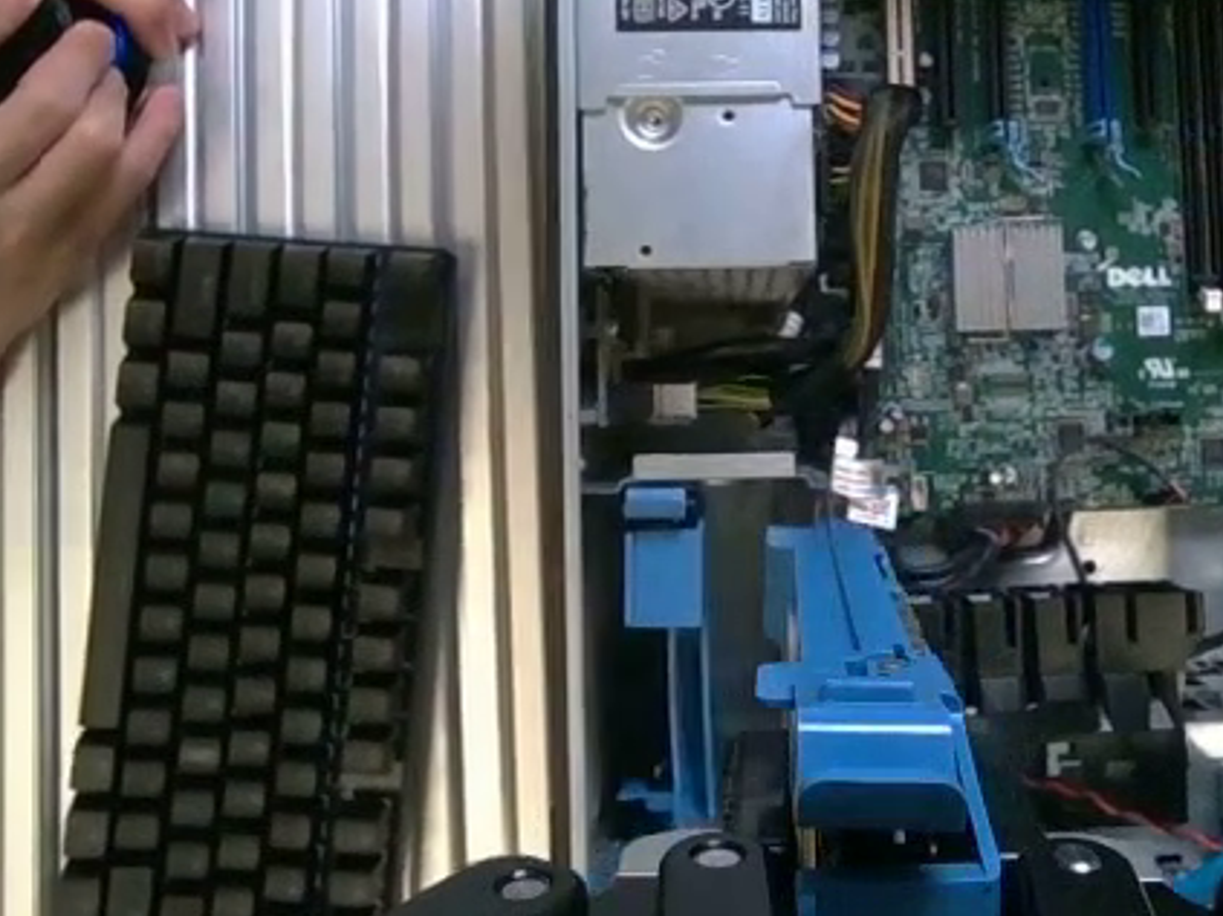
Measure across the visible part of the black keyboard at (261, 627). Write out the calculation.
Actual size ≈ 12.2 cm
Edges: (94, 607), (415, 646)
Apparent size = √((415 − 94)² + (646 − 607)²) = 323 px
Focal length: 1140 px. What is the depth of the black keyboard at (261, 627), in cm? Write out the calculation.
Distance from the camera = focal length × actual size / apparent size = 1140 × 12.2 / 323 = 43.1 cm
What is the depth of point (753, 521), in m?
0.335
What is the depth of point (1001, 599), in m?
0.380
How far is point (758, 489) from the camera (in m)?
0.323
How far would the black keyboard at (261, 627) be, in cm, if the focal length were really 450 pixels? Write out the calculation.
Distance from the camera = focal length × actual size / apparent size = 450 × 12.2 / 323 = 17.0 cm
